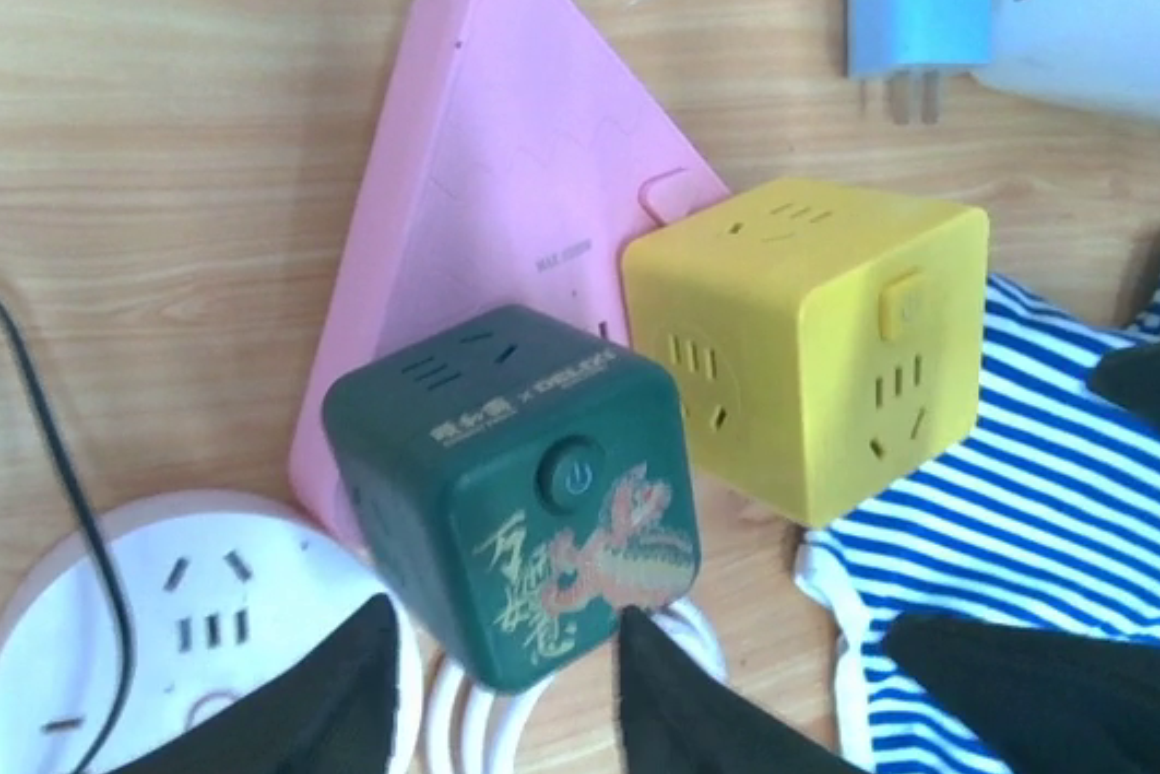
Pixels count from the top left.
- The round white socket hub at (x=241, y=582) is how far from the yellow cube at (x=807, y=287) in mm?
- About 138 millimetres.
- Before I do anything, I need to know how wide the yellow cube at (x=807, y=287) is. I need it in mm.
- That'd be about 81 millimetres.
